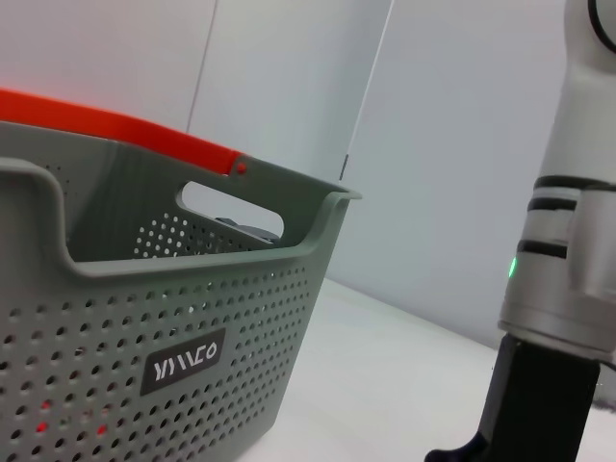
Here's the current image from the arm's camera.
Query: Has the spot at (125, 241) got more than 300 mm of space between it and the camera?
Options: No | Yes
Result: Yes
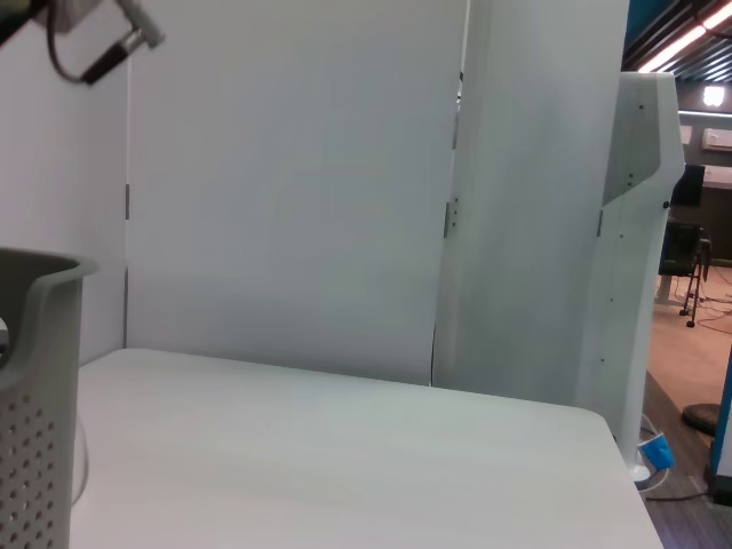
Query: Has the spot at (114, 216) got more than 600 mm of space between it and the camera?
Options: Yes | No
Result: Yes
